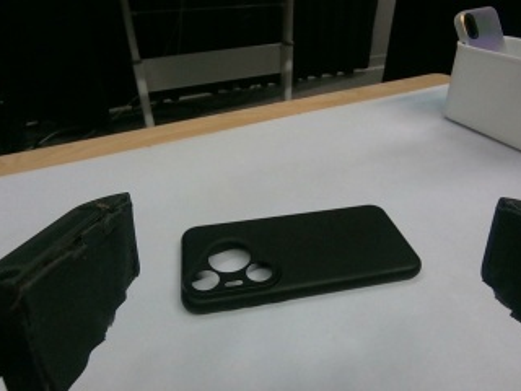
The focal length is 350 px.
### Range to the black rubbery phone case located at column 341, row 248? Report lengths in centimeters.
About 25.4 centimeters.

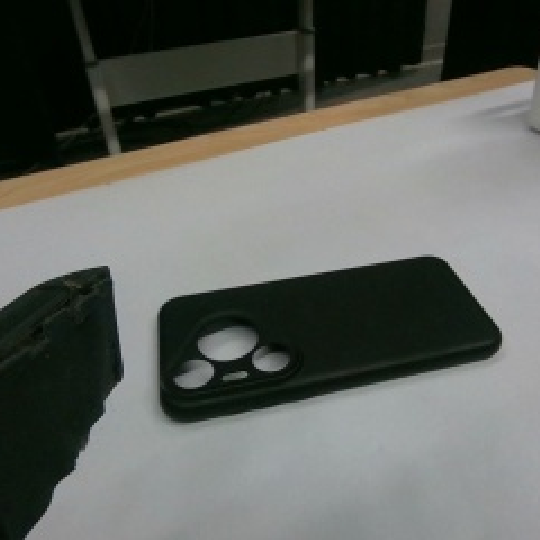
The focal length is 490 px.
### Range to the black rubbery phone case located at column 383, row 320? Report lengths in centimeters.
About 24.6 centimeters.

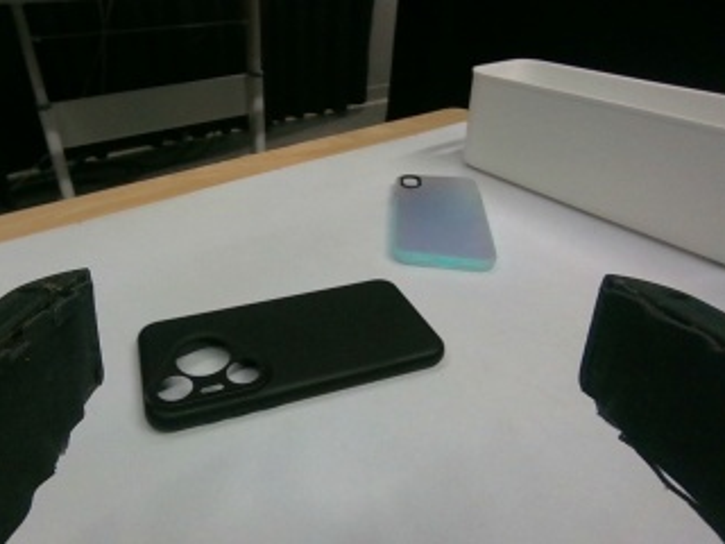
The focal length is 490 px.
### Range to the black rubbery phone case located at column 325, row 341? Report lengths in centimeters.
About 27.5 centimeters.

